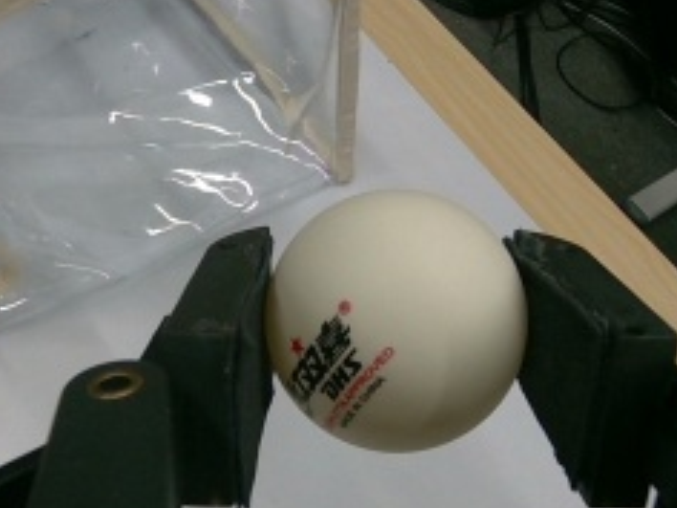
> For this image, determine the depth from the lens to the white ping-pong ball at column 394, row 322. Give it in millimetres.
74 mm, roughly.
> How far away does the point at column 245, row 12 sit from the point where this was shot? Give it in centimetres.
Roughly 43.1 cm from the viewpoint.
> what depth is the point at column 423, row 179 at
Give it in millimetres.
Its depth is about 398 mm.
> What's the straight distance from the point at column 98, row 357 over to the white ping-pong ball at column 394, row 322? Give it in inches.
About 9.7 in apart.
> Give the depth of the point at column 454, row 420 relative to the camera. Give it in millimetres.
Approximately 80 mm.
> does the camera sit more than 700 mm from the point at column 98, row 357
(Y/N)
N
